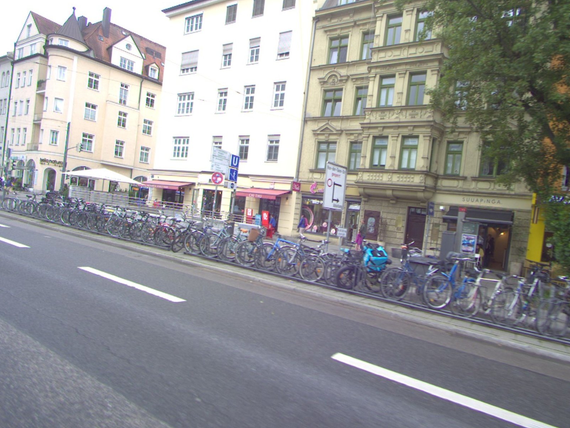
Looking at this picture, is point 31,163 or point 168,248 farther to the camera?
point 31,163

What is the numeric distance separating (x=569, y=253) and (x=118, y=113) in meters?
51.8

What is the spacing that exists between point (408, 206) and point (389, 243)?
231cm

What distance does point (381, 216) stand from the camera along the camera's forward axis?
66.1 feet

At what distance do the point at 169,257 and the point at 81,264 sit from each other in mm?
2653

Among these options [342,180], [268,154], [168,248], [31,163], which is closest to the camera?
[168,248]

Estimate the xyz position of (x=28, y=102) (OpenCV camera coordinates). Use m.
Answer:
(-34.59, -14.45, 50.63)

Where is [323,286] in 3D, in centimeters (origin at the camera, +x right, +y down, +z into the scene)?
(91, 166, 826)

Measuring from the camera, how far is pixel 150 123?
174 ft

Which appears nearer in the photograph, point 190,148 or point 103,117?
point 190,148

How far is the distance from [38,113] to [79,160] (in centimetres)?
884

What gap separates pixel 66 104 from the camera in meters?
45.7

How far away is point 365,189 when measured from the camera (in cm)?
2003

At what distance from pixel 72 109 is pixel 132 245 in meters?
42.5

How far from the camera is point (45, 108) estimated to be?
46.0 metres

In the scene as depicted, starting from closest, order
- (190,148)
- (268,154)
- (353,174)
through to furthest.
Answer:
(353,174), (268,154), (190,148)

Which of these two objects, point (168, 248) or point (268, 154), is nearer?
point (168, 248)

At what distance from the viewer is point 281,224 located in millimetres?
24478

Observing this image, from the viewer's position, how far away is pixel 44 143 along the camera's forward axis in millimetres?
45196

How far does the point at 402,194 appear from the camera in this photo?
744 inches

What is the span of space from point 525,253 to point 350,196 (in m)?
9.67

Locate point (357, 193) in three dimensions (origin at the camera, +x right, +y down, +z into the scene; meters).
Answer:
(4.43, -1.20, 21.12)

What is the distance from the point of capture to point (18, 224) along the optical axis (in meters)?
14.9
